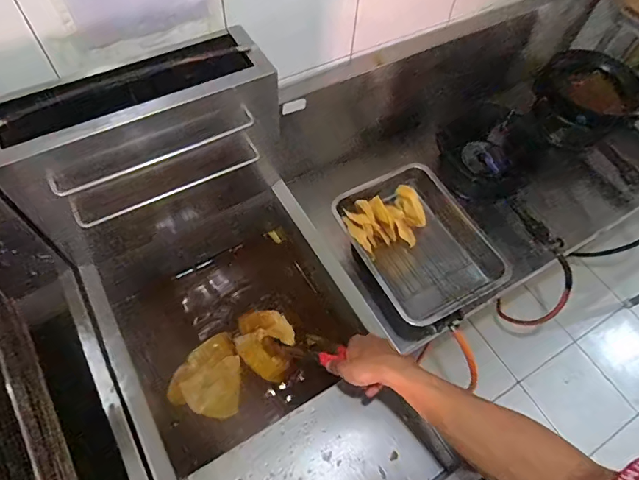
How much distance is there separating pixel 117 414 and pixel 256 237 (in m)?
0.467

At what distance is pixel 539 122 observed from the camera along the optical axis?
1.292m

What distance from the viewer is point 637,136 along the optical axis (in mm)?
1232

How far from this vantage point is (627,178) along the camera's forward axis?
1.242 m

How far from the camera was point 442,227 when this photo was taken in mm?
974

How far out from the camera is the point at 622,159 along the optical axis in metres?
1.232

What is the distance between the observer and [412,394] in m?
0.539

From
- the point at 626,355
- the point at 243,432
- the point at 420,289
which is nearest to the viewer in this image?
the point at 243,432

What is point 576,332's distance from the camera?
1.603 m

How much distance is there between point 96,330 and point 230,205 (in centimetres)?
38.3

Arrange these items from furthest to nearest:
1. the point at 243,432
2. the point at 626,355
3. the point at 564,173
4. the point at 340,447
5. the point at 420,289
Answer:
the point at 626,355 > the point at 564,173 > the point at 420,289 > the point at 243,432 > the point at 340,447

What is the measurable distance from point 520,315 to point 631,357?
1.308 feet

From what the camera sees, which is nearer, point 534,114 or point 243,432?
point 243,432

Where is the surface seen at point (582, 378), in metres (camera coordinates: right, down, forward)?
(0.934, 0.490, 1.517)

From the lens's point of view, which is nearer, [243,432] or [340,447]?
[340,447]

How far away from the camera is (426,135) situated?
4.077ft

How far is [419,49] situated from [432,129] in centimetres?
24.1

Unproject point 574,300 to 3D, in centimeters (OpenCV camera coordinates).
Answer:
(99.2, 23.6, 165.9)

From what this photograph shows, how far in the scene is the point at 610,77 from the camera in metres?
1.280

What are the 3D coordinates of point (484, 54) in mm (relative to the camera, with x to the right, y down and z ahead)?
(460, -516, 1185)

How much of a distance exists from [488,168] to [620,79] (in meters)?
0.512

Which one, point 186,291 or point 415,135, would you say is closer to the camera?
point 186,291

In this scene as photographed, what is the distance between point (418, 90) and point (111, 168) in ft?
2.885
